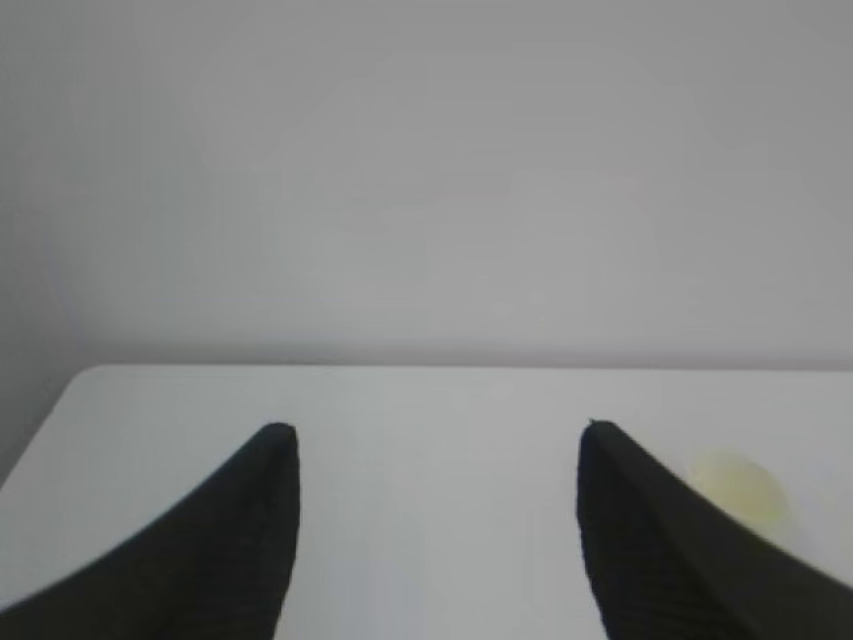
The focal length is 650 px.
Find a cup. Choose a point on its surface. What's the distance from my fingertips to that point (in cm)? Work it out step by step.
Where the fingertips would meet: pixel (438, 471), depth ≈ 12.0 cm
Cup: pixel (737, 486), depth ≈ 48.9 cm
Forward = object depth − fingertip depth = 48.9 − 12.0 = 36.9 cm
Right of the fingertips ≈ 22.7 cm
Down from the fingertips ≈ 10.7 cm
Total distance = √(forward² + right² + down²) = √(36.9² + 22.7² + 10.7²) = 44.6 cm
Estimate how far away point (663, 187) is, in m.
0.59
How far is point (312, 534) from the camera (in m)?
0.53
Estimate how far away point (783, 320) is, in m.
0.69
